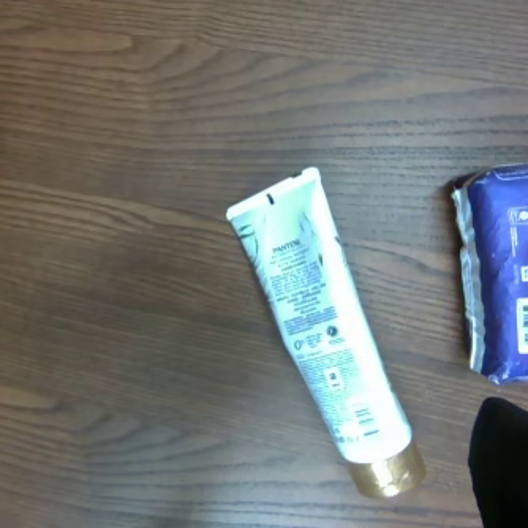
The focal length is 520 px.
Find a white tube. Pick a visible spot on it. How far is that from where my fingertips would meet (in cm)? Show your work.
Where the fingertips would meet: pixel (188, 427), depth ≈ 9.5 cm
White tube: pixel (283, 225), depth ≈ 34.6 cm
Forward = object depth − fingertip depth = 34.6 − 9.5 = 25.1 cm
Right of the fingertips ≈ 6.1 cm
Down from the fingertips ≈ -4.7 cm
Straight-line distance = √(forward² + right² + down²) = √(25.1² + 6.1² + (-4.7)²) = 26.3 cm
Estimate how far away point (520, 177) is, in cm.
30.1
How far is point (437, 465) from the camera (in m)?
0.362
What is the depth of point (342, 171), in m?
0.367
